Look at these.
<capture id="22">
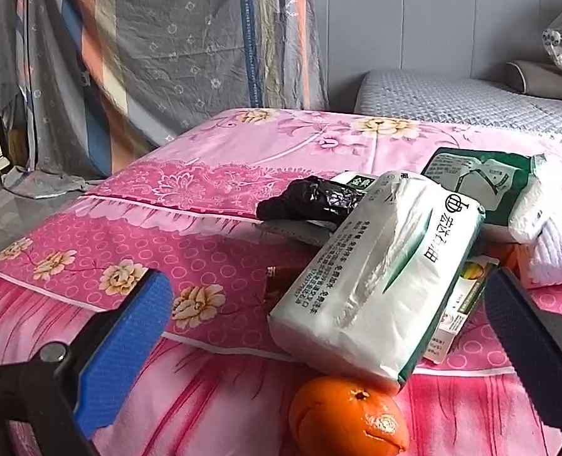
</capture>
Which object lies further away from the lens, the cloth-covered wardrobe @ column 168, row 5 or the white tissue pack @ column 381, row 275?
the cloth-covered wardrobe
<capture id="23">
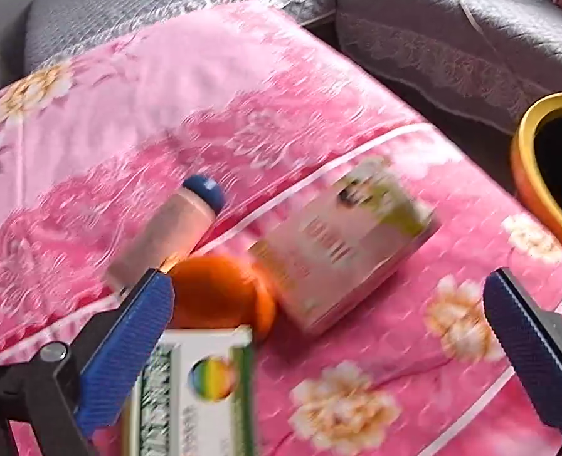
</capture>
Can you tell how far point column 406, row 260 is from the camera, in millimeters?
206mm
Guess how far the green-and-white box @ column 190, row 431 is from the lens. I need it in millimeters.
160mm
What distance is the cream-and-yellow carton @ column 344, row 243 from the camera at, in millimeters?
204mm
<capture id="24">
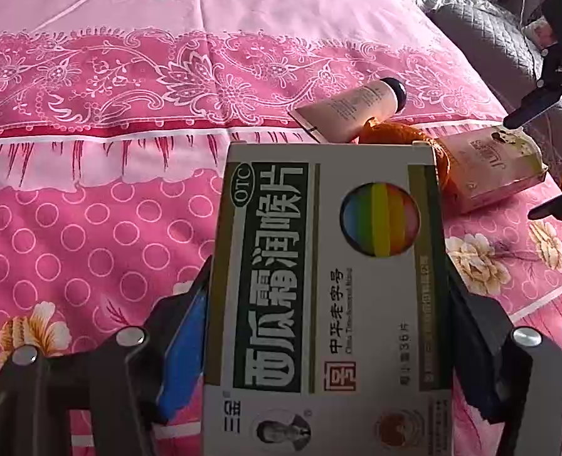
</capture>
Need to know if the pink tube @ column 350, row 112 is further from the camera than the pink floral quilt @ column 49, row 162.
yes
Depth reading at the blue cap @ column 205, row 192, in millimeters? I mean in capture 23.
252mm
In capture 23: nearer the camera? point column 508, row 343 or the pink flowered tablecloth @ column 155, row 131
point column 508, row 343
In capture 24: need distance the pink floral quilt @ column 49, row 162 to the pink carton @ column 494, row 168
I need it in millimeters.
310mm
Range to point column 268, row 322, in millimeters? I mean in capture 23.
197mm
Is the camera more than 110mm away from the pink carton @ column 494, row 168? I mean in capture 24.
yes
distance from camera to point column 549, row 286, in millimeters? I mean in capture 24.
230mm
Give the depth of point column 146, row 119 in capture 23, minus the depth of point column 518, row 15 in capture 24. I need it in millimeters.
-874mm
